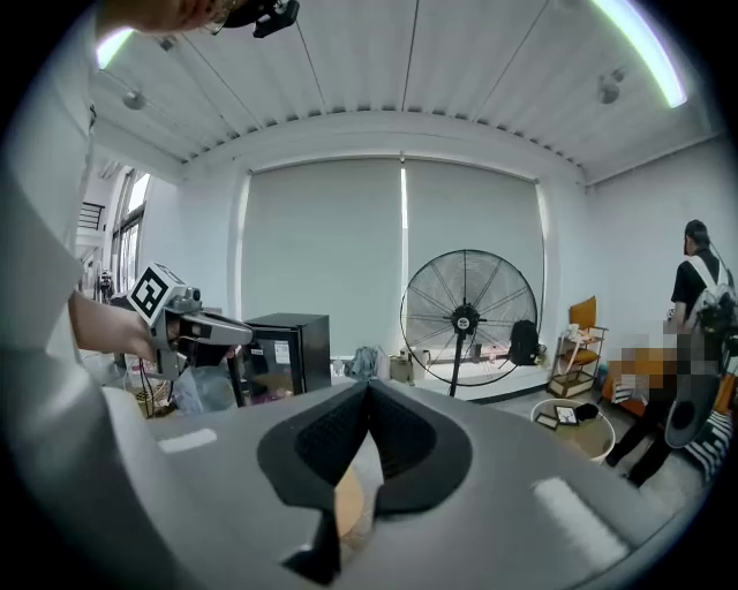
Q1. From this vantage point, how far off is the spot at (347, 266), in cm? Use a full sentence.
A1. The distance between the lens and the spot at (347, 266) is 161.0 centimeters.

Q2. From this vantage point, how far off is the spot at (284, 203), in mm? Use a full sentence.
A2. From the lens, the spot at (284, 203) is about 1573 millimeters away.

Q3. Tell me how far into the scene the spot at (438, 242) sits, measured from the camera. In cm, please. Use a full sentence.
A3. The spot at (438, 242) has a depth from the camera of 154.4 centimeters.

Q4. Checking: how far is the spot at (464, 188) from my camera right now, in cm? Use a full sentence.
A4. The spot at (464, 188) has a depth from the camera of 148.0 centimeters.

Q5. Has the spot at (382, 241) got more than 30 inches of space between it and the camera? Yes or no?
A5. Yes

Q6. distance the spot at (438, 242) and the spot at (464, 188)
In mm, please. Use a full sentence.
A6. The estimated distance from the spot at (464, 188) to the spot at (438, 242) is 673 millimeters.

